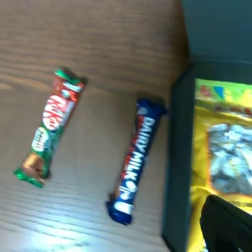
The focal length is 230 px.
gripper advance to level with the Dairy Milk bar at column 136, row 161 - 0.14 meters.
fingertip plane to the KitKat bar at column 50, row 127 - 0.17 meters.
